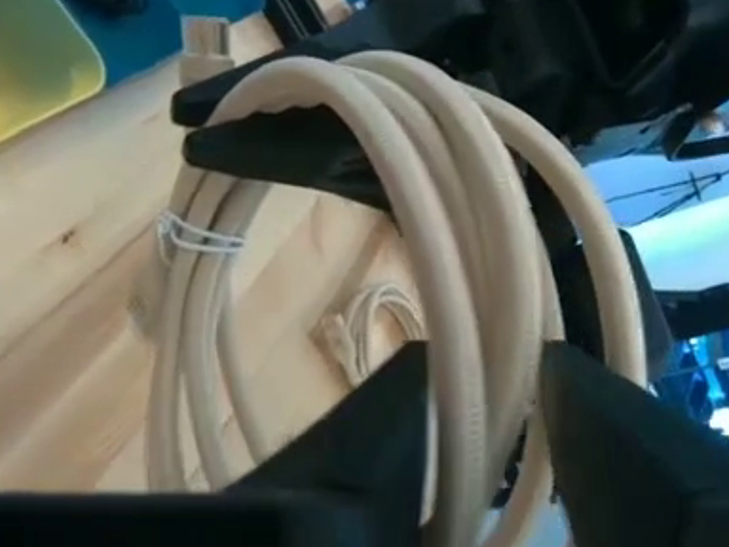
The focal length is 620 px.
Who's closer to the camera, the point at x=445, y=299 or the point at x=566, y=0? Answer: It's the point at x=445, y=299.
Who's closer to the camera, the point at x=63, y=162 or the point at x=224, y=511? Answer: It's the point at x=224, y=511.
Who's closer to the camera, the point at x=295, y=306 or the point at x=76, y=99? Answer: It's the point at x=76, y=99.
